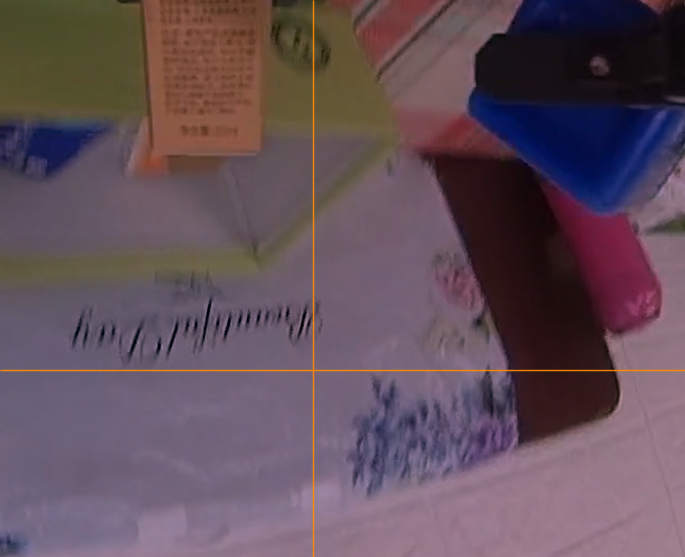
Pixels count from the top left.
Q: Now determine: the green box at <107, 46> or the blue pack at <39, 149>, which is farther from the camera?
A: the blue pack
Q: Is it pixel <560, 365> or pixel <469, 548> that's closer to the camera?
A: pixel <469, 548>
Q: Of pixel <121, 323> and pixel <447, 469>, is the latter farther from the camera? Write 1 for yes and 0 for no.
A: 1
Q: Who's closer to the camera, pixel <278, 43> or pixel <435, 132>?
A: pixel <278, 43>
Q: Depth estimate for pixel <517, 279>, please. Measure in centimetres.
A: about 66.1 centimeters
